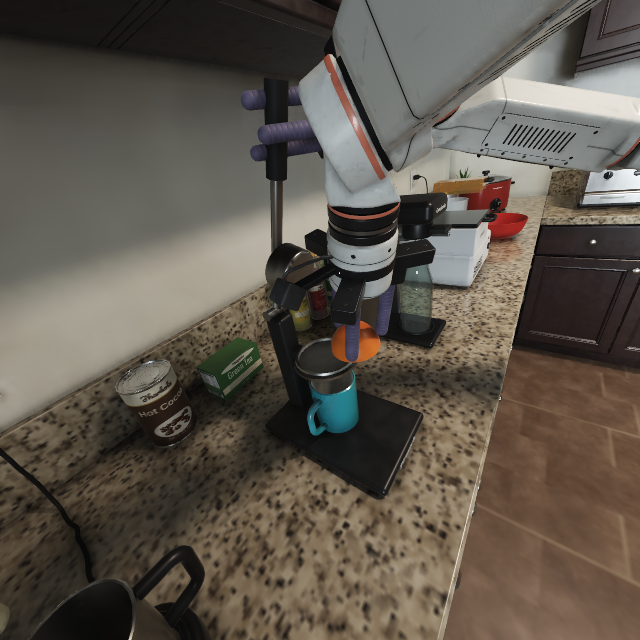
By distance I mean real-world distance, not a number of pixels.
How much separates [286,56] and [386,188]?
68.9 cm

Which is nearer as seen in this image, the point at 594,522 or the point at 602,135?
the point at 602,135

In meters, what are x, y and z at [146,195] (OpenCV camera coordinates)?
(-0.350, -0.251, 0.566)

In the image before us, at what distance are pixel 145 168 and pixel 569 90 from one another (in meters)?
0.694

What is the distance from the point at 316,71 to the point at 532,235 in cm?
149.8

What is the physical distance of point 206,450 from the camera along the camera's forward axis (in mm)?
540

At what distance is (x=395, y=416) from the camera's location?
519 mm

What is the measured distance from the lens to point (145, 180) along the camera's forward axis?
0.560m

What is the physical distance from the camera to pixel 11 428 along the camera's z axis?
0.461 m

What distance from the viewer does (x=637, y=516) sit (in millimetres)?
1075

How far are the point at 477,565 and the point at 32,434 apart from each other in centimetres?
138.8

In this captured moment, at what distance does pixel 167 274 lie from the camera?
62.7cm

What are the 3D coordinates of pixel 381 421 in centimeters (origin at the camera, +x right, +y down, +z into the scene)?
(11.3, 18.6, 51.5)

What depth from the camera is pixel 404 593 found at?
32.5 cm

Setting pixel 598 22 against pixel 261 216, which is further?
pixel 598 22

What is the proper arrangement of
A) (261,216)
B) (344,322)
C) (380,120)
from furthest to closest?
(261,216)
(344,322)
(380,120)

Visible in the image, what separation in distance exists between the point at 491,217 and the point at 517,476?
1.146 m

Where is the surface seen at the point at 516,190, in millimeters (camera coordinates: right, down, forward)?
(1409, -928, 2011)

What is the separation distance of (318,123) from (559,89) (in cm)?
39.6

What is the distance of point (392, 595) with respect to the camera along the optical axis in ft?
1.067

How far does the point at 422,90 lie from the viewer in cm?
10.5

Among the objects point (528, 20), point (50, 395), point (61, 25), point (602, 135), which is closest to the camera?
point (528, 20)

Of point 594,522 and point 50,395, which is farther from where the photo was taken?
point 594,522
